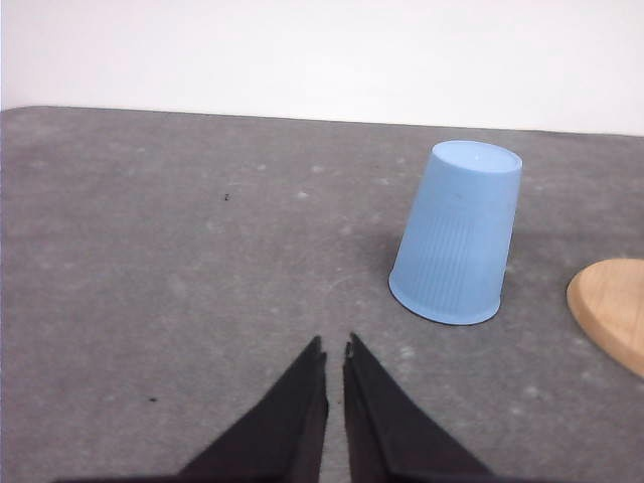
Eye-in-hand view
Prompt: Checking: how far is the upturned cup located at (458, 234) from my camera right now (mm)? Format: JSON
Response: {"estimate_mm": 300}

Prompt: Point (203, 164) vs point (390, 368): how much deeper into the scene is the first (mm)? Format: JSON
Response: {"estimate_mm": 251}

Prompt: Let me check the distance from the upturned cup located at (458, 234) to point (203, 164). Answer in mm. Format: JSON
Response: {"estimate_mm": 342}

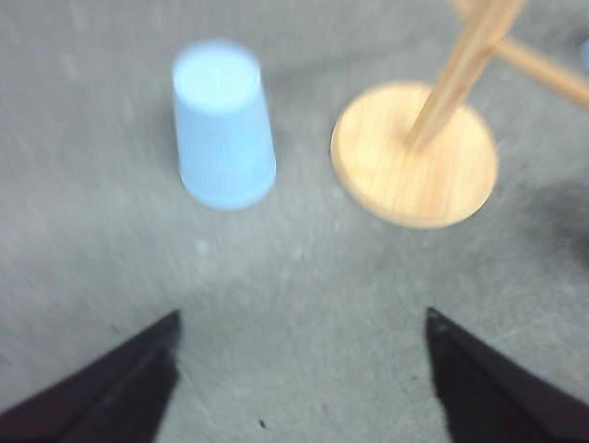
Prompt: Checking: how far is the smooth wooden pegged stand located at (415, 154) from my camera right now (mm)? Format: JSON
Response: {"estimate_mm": 388}

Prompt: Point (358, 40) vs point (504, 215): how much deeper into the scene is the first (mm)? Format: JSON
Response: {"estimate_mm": 86}

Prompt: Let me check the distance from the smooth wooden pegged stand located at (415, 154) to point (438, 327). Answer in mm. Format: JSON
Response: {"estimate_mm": 296}

